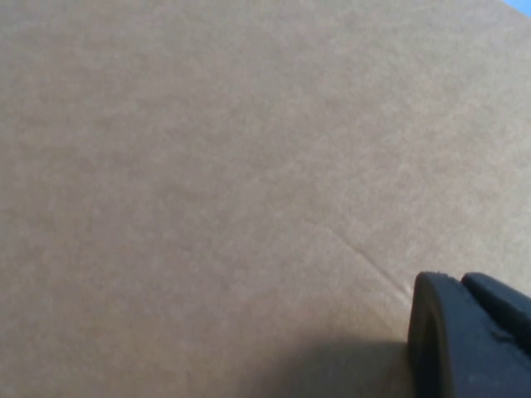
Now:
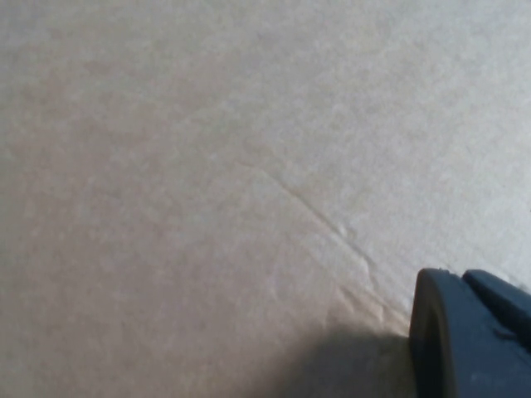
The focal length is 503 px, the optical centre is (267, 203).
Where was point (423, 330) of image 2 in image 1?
on the gripper
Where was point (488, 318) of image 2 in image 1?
on the gripper
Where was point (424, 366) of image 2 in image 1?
on the gripper
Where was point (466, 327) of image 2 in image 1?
on the gripper
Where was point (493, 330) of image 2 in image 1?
on the gripper
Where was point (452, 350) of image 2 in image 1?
on the gripper
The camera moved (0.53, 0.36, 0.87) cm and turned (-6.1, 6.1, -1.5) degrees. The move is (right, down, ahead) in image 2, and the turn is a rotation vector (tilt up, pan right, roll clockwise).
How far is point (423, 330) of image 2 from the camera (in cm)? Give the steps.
Match in image 1: it moves with the camera, so can't triangulate
Depth: about 10.9 cm
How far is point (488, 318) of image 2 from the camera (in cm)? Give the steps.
Match in image 1: it moves with the camera, so can't triangulate
Depth: about 9.4 cm
